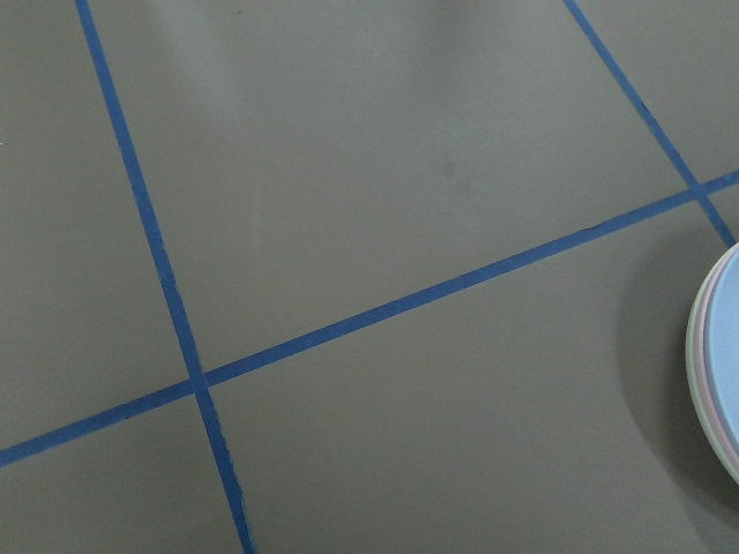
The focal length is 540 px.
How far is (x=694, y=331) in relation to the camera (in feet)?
1.149

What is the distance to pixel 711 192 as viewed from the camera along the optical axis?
1.378ft

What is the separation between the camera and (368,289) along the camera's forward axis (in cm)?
38.0

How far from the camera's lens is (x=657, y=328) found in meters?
0.382

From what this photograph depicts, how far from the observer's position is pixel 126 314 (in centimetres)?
36.5

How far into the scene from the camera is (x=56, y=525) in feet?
1.058

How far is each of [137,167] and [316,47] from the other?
0.174 m

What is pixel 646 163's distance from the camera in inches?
16.74

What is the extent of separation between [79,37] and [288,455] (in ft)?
1.215

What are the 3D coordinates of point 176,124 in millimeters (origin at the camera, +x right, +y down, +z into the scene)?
(-149, -120, 413)

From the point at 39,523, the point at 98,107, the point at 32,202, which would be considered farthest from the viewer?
the point at 98,107

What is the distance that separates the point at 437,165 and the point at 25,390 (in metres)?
0.325

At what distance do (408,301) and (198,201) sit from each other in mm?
170

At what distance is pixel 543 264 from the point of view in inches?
15.47

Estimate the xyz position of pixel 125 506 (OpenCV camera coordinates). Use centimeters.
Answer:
(-15.0, 13.8, 32.8)

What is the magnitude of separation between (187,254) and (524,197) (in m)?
0.253

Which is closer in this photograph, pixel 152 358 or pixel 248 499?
pixel 248 499

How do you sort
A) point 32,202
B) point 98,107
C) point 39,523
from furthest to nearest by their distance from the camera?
point 98,107, point 32,202, point 39,523

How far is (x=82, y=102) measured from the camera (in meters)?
0.414

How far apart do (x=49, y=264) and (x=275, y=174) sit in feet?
0.557

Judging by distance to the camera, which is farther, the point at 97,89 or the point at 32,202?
the point at 97,89

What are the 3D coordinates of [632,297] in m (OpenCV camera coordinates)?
(0.190, 0.012, 0.389)

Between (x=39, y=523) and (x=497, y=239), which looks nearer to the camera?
(x=39, y=523)
